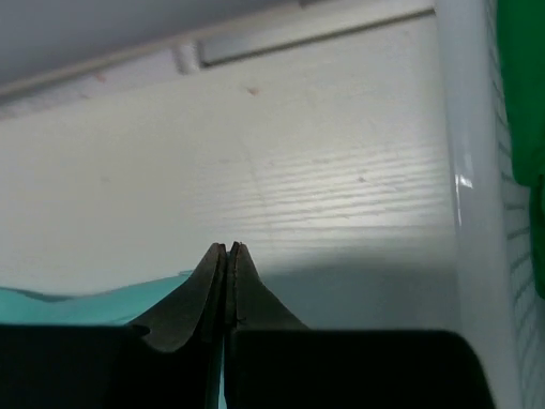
Prompt: closest to cam between the point at 534,372 and the point at 371,96? Tell me briefly.
Response: The point at 534,372 is in front.

Prompt: Of the point at 200,149 and the point at 509,405, is the latter farther from the camera? Write 1 for yes and 0 for no.
Response: 0

Prompt: Which is farther away in this picture, the point at 541,156 or the point at 321,320? Tell me briefly.
Response: The point at 321,320 is further.

Prompt: Could you tell me how far apart the point at 509,405 and the point at 541,156 really are, in inches? Tell me briefly.
Response: I get 3.4 in.

Prompt: What's the range from the camera to the point at 443,41, in inches? Tell me briefly.
Response: 5.5 in or so.

